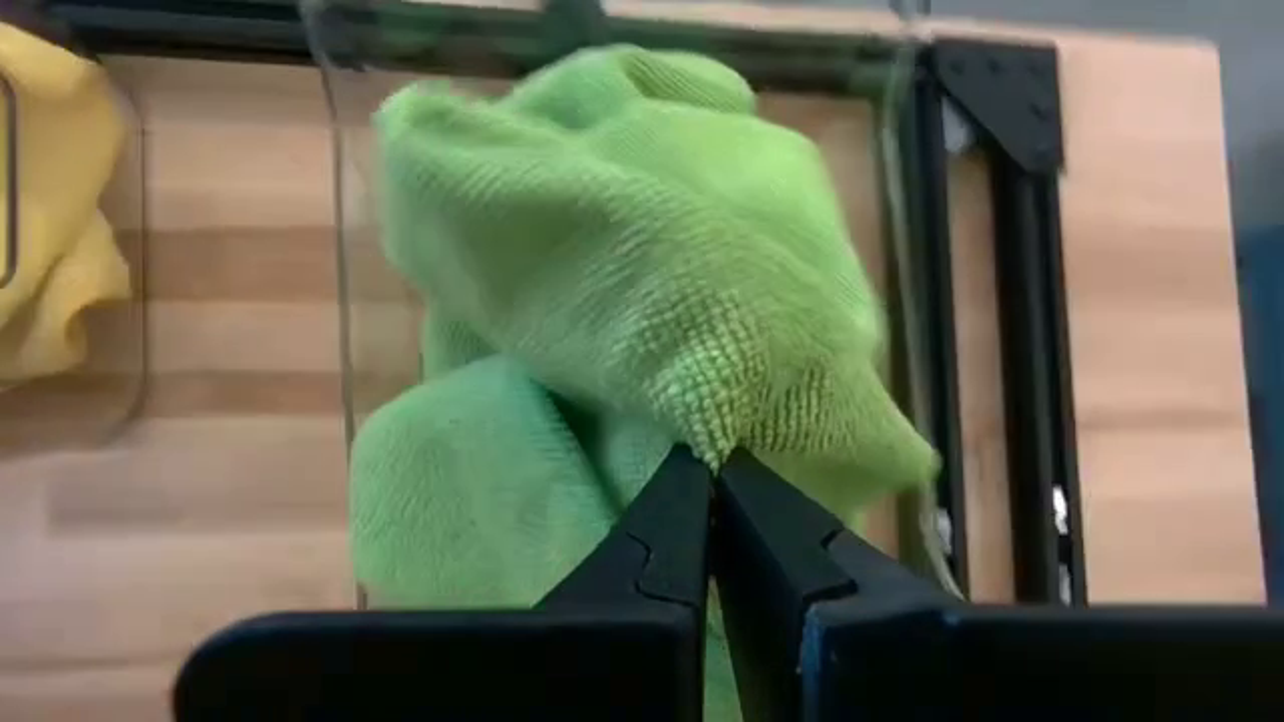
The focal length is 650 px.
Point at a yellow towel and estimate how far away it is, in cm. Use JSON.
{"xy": [73, 271], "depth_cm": 21.9}
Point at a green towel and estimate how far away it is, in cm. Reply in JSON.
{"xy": [616, 241], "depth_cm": 10.7}
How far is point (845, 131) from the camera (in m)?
0.301
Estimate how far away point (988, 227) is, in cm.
30.3
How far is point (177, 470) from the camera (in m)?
0.246
